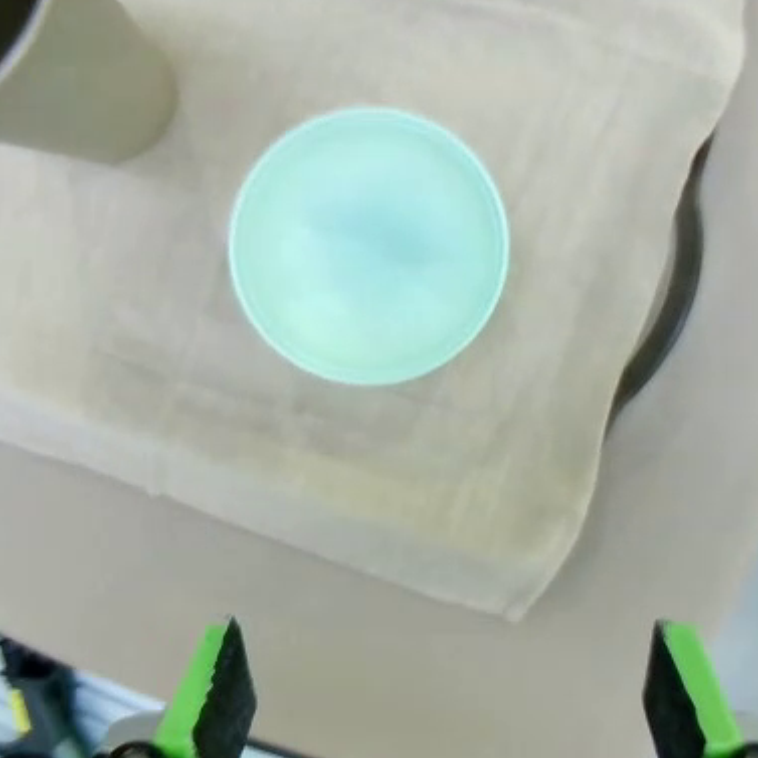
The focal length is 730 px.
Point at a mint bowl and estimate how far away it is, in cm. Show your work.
Position in the image: (370, 244)
Edges: (228, 246), (507, 246)
Size in the image = 507 - 228 = 279 px
Actual size ~ 11.3 cm
Distance = focal length * actual size / size in the image = 730 * 11.3 / 279 = 29.6 cm
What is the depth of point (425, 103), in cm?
32.6
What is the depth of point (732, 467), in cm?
37.0
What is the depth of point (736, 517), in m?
0.38
